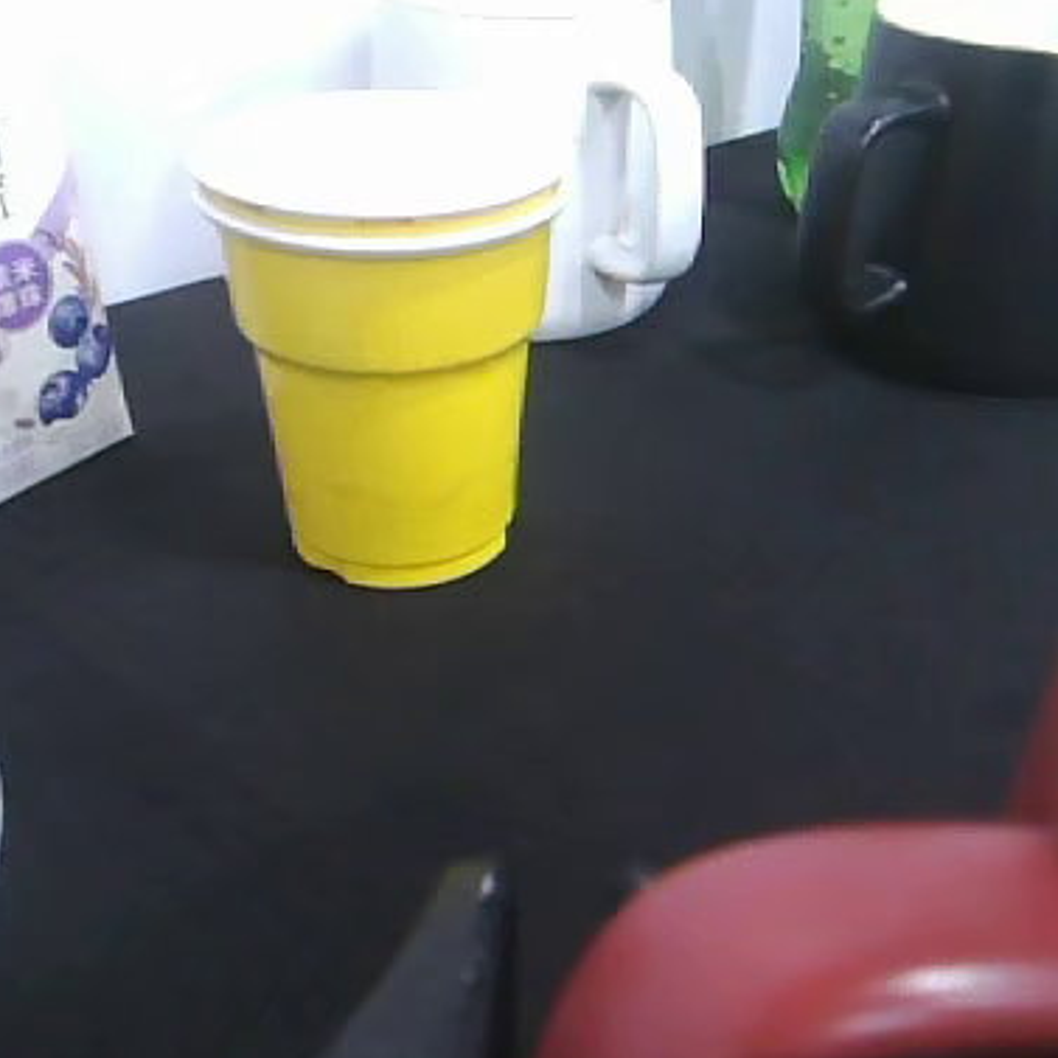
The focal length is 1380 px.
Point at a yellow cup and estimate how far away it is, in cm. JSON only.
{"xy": [388, 284], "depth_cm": 24.0}
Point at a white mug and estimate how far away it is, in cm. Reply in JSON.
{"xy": [573, 37], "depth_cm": 35.2}
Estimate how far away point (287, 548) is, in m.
0.294
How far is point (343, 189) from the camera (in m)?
0.243
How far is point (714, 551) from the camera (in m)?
0.295
